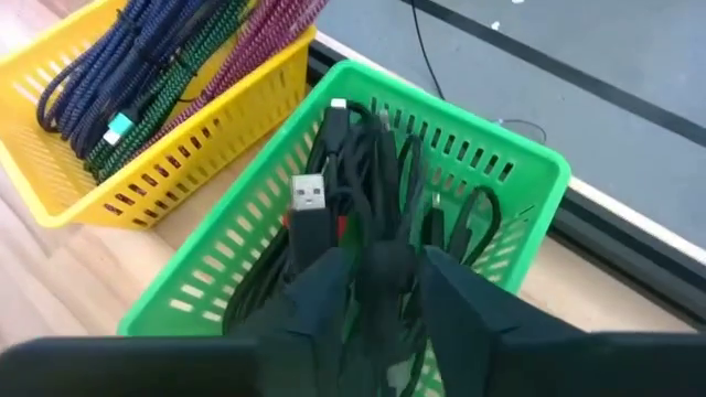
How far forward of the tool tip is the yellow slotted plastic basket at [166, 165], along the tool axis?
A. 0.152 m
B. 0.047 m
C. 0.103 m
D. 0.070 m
D.
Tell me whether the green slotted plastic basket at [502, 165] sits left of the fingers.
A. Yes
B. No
B.
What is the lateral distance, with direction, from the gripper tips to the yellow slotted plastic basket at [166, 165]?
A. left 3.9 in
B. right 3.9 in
A.
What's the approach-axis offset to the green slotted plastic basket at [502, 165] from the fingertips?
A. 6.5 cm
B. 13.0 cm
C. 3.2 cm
A.
